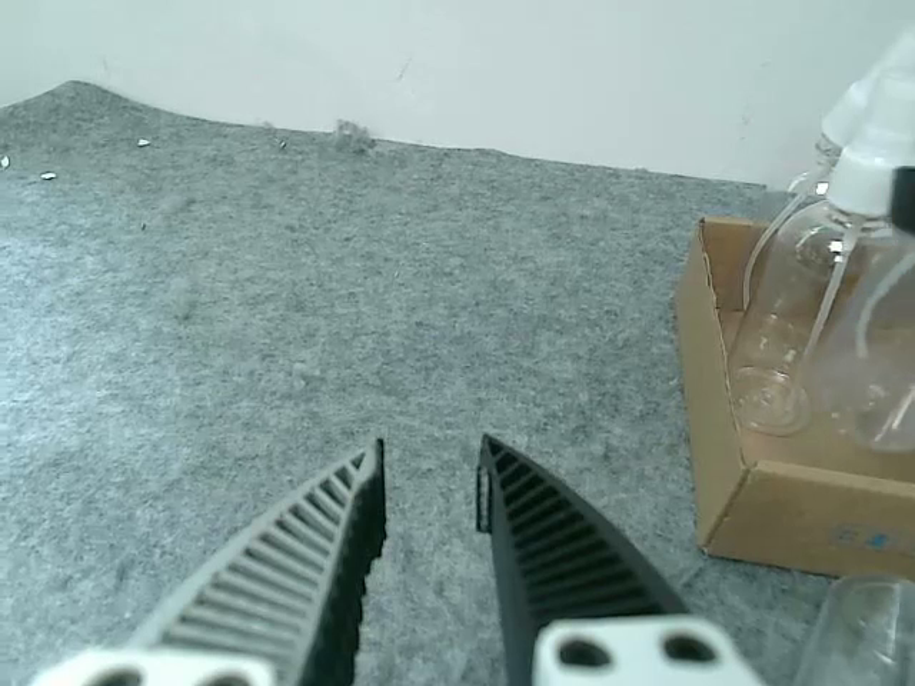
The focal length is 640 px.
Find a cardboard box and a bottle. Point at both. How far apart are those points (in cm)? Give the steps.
Cardboard box: pixel (808, 500), depth ≈ 20.5 cm
Bottle: pixel (811, 272), depth ≈ 23.7 cm
Difference in the image plane ≈ 7.8 cm
Depth difference = 23.7 − 20.5 = 3.2 cm
Straight-line distance = √(difference in the image plane² + depth difference²) = √(7.8² + 3.2²) = 8.4 cm
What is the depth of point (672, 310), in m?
0.35
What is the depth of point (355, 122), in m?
0.49
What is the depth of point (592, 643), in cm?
7.7
